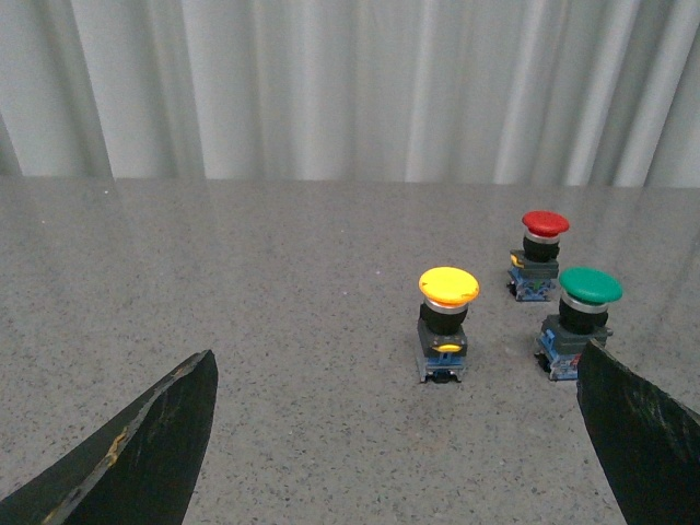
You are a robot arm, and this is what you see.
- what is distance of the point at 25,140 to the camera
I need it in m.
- 0.685 m.
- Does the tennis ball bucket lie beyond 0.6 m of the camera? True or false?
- Not in view.
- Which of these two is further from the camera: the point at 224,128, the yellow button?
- The point at 224,128.
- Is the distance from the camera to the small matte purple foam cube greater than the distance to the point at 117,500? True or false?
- Not in view.
